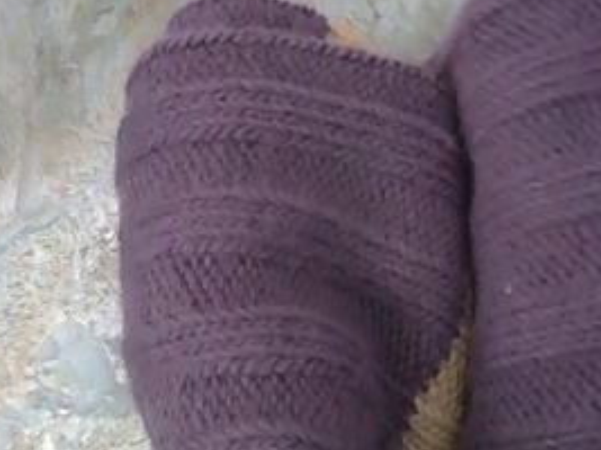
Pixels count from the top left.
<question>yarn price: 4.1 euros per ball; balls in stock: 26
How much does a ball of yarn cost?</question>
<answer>4.1 euros</answer>
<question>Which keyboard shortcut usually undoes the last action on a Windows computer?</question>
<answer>Ctrl+Z</answer>
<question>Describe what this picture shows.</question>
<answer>Two purple knitted pieces with raised bands, possibly socks, lie side by side on a mottled pale surface, with a bit of tan knit showing near the bottom.</answer>
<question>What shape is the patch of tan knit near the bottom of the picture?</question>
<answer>The visible part is roughly triangular, narrowing towards the top.</answer>
<question>Where along the depth axis is the surface at 455,147, counting from the camera?</question>
<answer>10.4 cm</answer>
<question>Tell me the distance from the camera to the socks seen at 293,284.</question>
<answer>8.8 cm</answer>
<question>Quick one: depth of the surface at 503,66?</question>
<answer>9.9 cm</answer>
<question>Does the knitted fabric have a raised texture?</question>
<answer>Yes, it has raised bands of stitches running across it.</answer>
